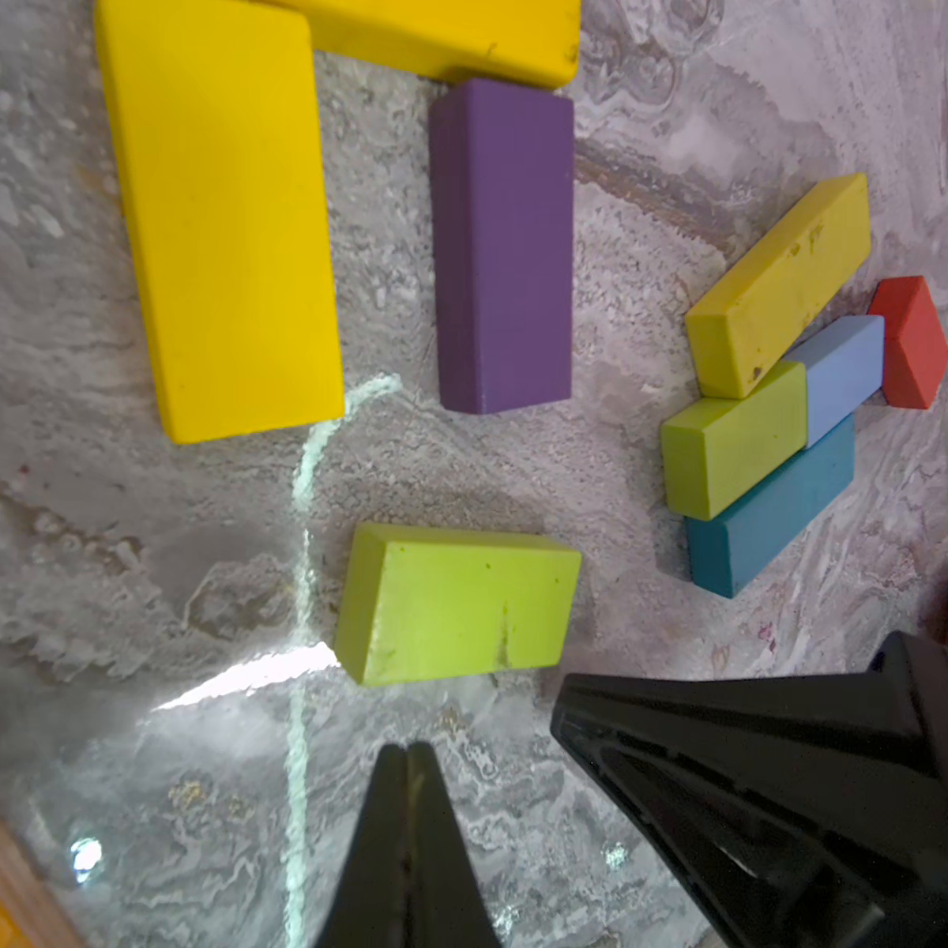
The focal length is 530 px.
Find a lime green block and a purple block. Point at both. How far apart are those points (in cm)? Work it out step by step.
Lime green block: pixel (457, 600), depth: about 11.8 cm
Purple block: pixel (499, 129), depth: about 10.4 cm
Gap across the image: about 9.0 cm
Depth gap = 11.8 - 10.4 = 1.4 cm
Total distance = sqrt(gap across the image^2 + depth gap^2) = sqrt(9.0^2 + 1.4^2) = 9.1 cm
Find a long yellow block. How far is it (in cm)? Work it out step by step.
Location: (209, 84)
Opposite edges: (127, 224), (324, 192)
Span in pixels = sqrt((324 - 127)^2 + (224 - 192)^2) = 200 px
Actual span: about 3.1 cm
Depth = focal length * actual span / span in pixels = 530 * 3.1 / 200 = 8.2 cm
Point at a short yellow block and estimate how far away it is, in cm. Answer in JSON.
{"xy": [451, 41], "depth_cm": 9.6}
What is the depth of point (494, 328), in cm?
11.1
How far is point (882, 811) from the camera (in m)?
0.105
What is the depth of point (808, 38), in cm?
17.7
